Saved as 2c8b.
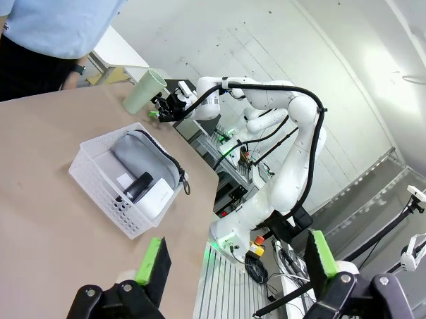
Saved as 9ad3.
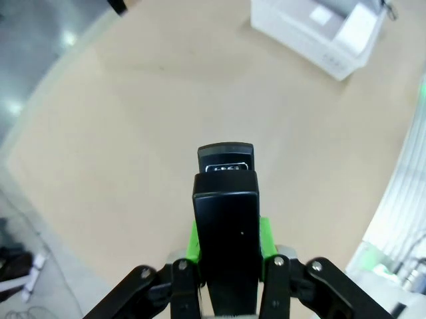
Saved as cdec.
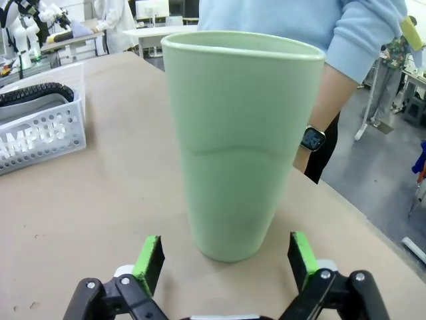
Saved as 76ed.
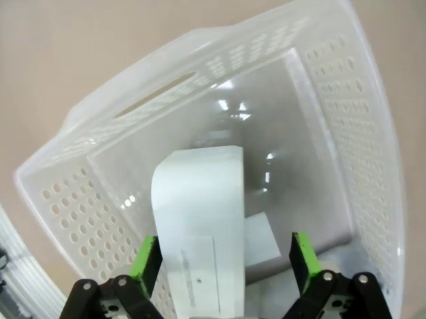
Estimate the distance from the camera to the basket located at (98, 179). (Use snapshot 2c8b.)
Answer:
44.7 cm
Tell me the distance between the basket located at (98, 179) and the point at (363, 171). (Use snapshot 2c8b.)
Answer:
372.4 cm
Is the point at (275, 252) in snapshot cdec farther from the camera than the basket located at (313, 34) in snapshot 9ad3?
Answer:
no
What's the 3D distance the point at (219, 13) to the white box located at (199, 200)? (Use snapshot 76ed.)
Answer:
13.5 cm
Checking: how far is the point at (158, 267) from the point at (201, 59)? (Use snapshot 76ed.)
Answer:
11.7 cm
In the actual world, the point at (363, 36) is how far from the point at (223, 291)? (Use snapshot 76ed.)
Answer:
21.3 cm
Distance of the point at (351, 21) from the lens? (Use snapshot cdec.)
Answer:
26.7 cm
